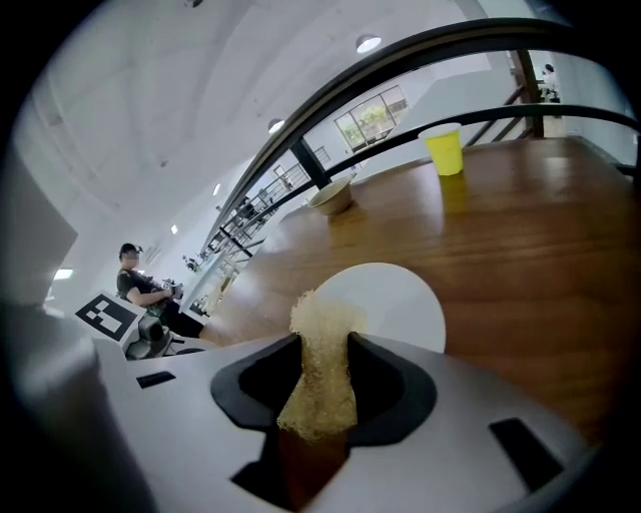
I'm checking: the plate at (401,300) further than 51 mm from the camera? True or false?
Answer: true
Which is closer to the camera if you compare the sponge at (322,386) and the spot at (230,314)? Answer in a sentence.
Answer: Between the sponge at (322,386) and the spot at (230,314), the lens is nearest to the sponge at (322,386).
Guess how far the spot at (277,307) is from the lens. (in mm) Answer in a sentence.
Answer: From where the picture was taken, the spot at (277,307) is about 242 mm away.
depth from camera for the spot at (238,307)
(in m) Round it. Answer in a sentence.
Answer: The distance between the lens and the spot at (238,307) is 0.33 m.
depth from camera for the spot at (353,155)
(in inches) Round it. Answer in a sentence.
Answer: The spot at (353,155) is at a depth of 18 in.
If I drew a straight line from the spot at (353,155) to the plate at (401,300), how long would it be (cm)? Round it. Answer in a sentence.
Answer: The spot at (353,155) and the plate at (401,300) are 50 cm apart.
